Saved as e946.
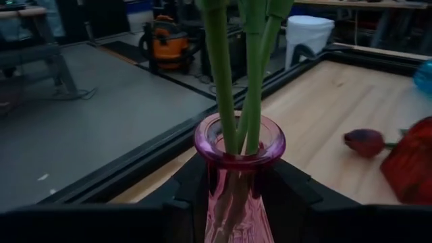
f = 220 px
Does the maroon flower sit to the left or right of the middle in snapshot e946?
right
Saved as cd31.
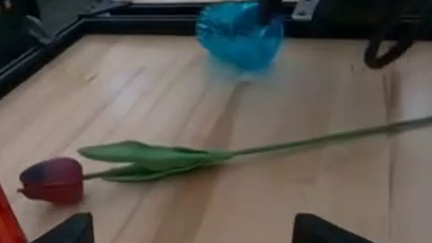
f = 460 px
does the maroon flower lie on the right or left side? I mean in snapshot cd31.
left
